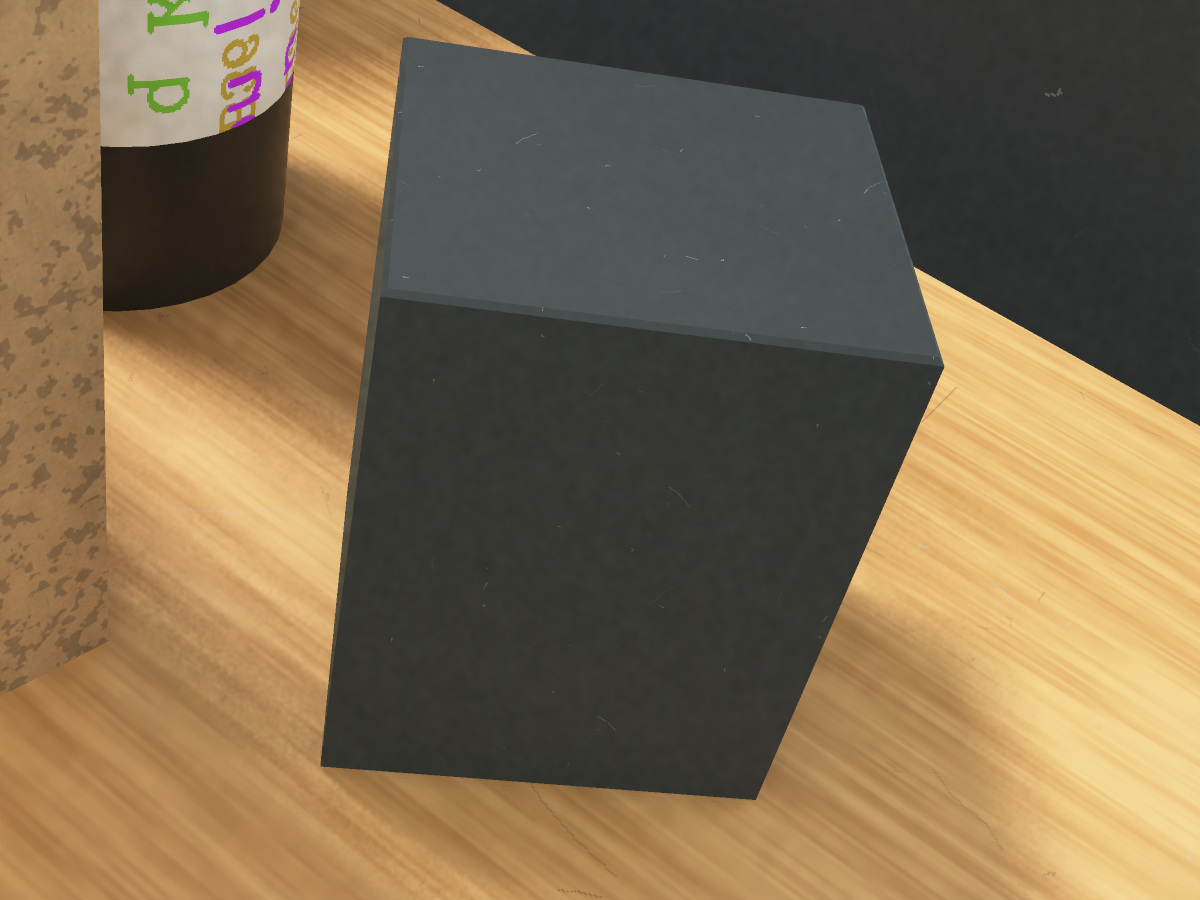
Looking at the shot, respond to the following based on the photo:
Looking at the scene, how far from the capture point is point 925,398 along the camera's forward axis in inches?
8.43

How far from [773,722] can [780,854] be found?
25 mm

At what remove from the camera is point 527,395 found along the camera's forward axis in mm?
211

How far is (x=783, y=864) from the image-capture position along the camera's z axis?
0.267 metres

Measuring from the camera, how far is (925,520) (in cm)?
33.6

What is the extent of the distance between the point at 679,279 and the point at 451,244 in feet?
0.098

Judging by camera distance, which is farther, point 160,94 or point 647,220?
point 160,94

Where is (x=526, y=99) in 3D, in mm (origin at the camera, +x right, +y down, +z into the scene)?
(-11, -51, 238)

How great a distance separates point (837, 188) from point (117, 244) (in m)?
0.157

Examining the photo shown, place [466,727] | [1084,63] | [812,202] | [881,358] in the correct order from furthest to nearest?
[1084,63]
[466,727]
[812,202]
[881,358]

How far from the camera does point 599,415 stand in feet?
0.701

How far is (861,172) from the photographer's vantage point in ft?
0.790

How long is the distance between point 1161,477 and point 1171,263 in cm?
9.5

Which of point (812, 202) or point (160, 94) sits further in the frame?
point (160, 94)

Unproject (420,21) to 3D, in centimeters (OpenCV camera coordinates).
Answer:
(-4.9, -11.8, 44.7)

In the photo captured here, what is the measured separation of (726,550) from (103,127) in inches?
6.01

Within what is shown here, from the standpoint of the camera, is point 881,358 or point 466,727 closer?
point 881,358

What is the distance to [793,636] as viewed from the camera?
246 millimetres

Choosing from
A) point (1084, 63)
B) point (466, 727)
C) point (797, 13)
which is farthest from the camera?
point (797, 13)

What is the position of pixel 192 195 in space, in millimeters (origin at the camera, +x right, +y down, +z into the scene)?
(-81, -51, 324)

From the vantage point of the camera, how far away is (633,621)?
0.242 meters

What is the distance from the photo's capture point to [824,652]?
0.303 meters

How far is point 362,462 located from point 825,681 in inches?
4.58
